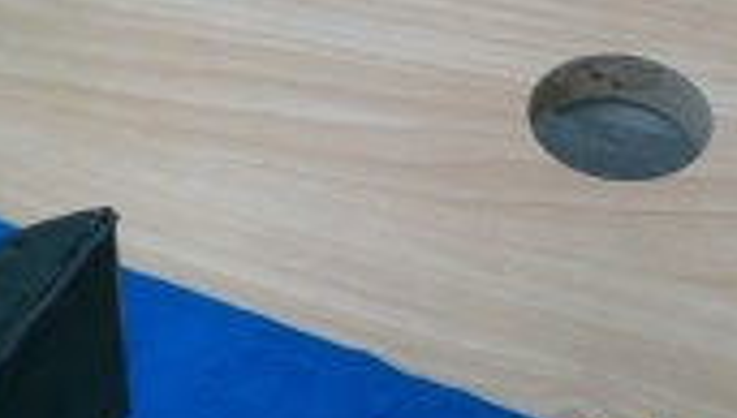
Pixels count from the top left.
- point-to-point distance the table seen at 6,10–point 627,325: 22 cm
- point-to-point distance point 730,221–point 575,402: 7 cm
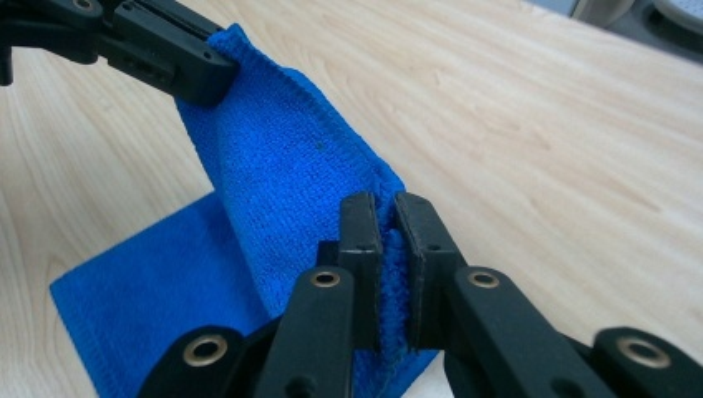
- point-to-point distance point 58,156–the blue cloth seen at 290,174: 23 cm
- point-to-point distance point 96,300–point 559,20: 44 cm
